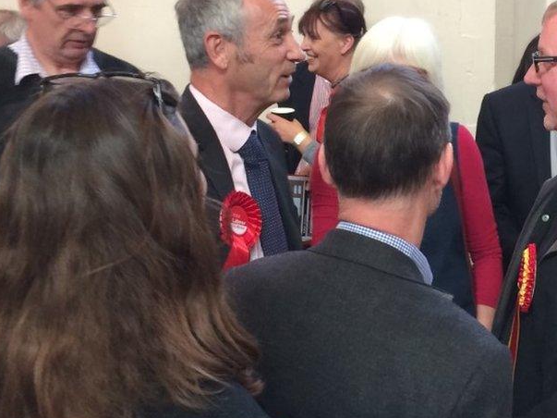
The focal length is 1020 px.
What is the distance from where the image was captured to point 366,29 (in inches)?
180

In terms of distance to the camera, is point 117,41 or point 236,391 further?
point 117,41

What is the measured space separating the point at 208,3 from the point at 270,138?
0.36 m

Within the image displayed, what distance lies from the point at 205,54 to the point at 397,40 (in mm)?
669

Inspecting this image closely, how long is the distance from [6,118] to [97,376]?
4.49 feet

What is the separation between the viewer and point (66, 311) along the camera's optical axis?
1.19 metres

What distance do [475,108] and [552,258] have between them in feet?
10.2

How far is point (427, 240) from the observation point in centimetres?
262

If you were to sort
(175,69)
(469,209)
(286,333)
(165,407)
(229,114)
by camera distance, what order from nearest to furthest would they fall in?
(165,407), (286,333), (229,114), (469,209), (175,69)

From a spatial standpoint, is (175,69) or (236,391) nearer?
(236,391)

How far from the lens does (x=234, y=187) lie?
222 cm

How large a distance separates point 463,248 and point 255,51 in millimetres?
830

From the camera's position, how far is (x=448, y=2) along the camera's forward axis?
4.95m

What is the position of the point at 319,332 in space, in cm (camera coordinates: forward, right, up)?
(142, 6, -17)

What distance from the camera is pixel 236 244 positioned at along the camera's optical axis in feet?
7.01

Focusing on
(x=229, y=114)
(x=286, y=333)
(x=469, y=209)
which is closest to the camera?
(x=286, y=333)

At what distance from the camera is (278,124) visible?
353cm

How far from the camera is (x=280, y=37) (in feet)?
7.54

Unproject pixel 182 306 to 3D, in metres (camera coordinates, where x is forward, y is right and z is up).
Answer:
(1.24, -0.12, -0.12)

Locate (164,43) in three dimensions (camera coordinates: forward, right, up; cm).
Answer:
(527, -58, 85)

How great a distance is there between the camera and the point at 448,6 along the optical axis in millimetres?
4950

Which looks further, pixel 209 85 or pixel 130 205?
pixel 209 85

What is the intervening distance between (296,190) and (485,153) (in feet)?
3.03
